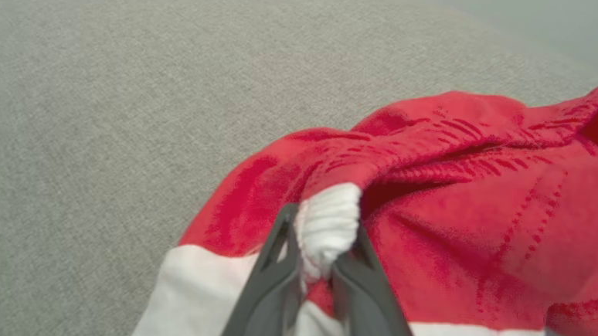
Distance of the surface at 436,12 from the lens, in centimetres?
35.5 cm from the camera.
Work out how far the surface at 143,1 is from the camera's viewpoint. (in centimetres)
About 32.5 cm.
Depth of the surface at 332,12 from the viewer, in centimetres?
Roughly 32.2 cm from the viewpoint.
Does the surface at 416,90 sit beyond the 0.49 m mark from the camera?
no
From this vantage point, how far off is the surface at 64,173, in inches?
Roughly 7.7 in from the viewpoint.
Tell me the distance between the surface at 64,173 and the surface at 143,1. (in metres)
That's roughly 0.194 m.
